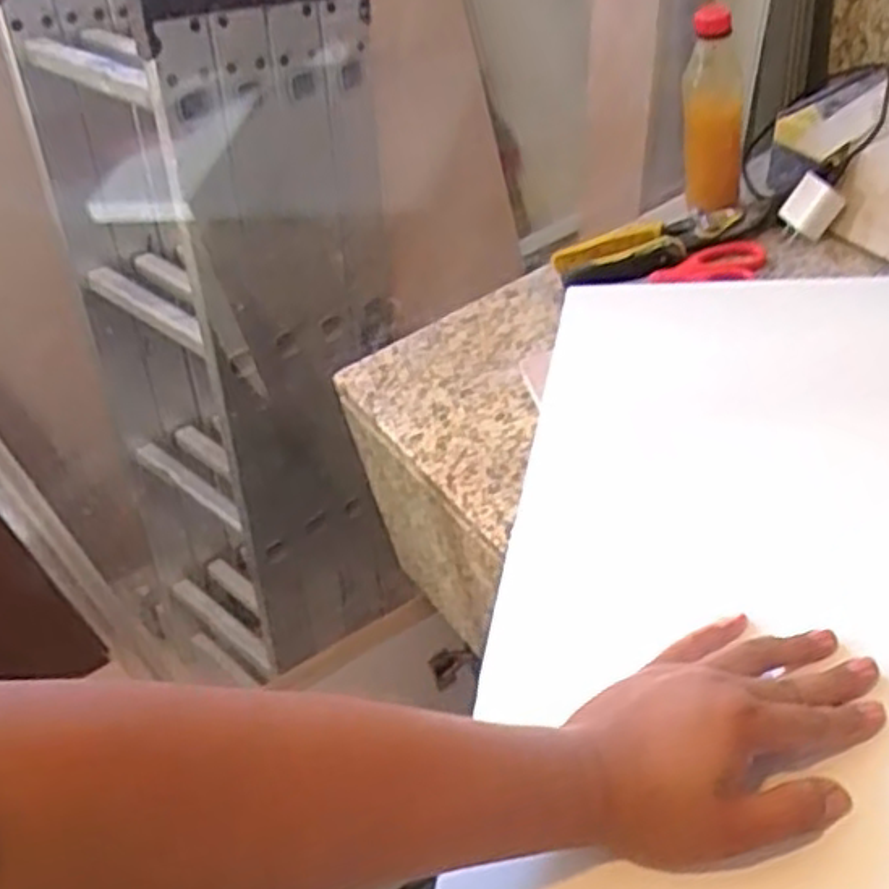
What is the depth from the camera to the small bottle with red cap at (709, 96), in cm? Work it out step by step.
Edges: (714, 1), (714, 217)
Actual span across the view: about 18.6 cm
Span in the image = 217 - 1 = 216 px
Focal length: about 950 px
Distance from the camera = focal length * actual span / span in the image = 950 * 18.6 / 216 = 81.8 cm
